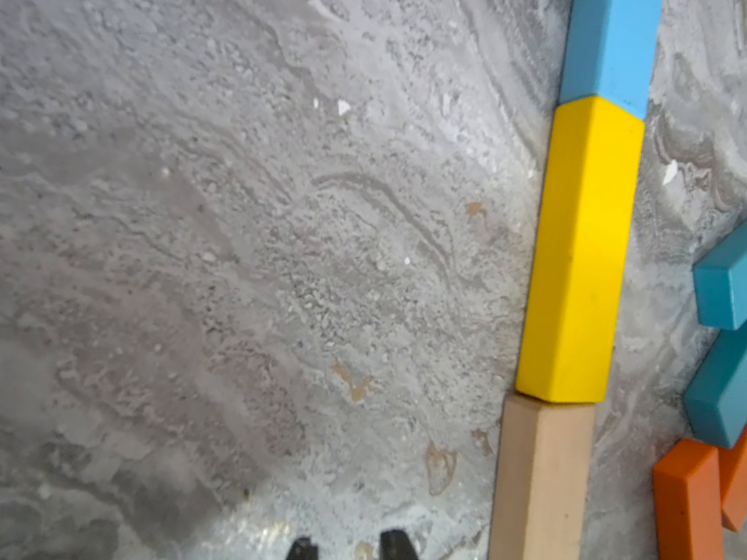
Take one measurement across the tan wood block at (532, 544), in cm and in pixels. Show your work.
Real span: about 3.1 cm
Edges: (489, 539), (580, 550)
Span in pixels = sqrt((580 - 489)^2 + (550 - 539)^2) = 92 px
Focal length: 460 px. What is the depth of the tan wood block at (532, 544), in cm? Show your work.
Depth = focal length * real span / span in pixels = 460 * 3.1 / 92 = 15.5 cm
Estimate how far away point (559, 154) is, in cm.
14.6
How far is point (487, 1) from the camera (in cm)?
13.3
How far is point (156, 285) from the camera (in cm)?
9.5
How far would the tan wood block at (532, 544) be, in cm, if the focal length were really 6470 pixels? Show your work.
Depth = focal length * real span / span in pixels = 6470 * 3.1 / 92 = 218.0 cm
